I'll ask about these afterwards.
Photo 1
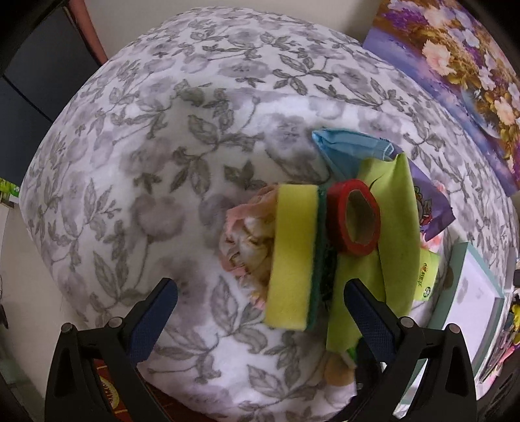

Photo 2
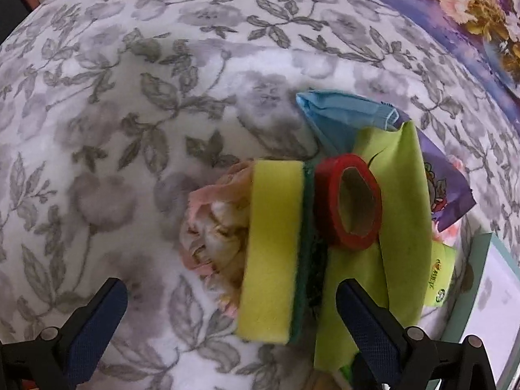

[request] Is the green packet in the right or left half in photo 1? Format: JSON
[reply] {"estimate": "right"}
